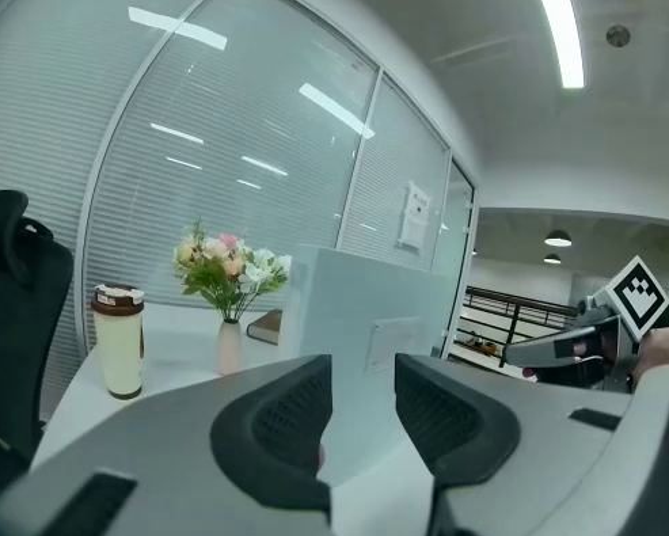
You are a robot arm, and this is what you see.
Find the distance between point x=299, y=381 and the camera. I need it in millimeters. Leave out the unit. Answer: 89
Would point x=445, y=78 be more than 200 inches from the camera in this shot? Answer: No.
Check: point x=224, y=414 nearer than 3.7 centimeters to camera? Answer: No.
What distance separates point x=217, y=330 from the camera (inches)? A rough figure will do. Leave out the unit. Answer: 26
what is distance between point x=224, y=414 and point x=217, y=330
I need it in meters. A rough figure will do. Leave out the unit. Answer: 0.71
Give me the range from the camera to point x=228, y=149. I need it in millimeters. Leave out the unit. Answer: 748
